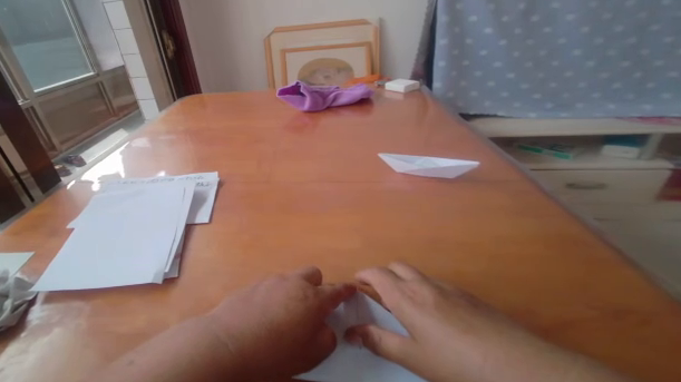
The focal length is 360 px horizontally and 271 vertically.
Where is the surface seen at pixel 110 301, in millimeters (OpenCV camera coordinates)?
(-250, 161, 378)

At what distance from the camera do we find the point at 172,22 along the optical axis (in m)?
1.101

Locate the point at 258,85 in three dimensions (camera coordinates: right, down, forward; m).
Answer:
(-0.364, -0.637, 1.517)

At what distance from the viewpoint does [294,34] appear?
4.618 feet

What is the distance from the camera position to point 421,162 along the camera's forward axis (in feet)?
2.034

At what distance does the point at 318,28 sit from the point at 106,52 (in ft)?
8.149

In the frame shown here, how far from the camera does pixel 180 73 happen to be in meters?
1.252

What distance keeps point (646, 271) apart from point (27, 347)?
0.614 metres

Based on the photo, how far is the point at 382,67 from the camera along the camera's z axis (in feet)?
5.038

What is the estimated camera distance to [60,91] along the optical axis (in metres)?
2.282

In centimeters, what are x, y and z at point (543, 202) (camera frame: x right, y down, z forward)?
(25.2, 0.9, 56.9)

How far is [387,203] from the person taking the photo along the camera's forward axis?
56.2cm

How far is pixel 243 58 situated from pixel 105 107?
2460 millimetres

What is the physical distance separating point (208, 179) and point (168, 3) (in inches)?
41.78

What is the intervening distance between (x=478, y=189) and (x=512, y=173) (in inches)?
3.52

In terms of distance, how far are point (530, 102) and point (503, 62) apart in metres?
0.243

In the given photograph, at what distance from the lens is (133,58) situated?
49.30 inches

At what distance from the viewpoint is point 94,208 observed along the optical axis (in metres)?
0.503
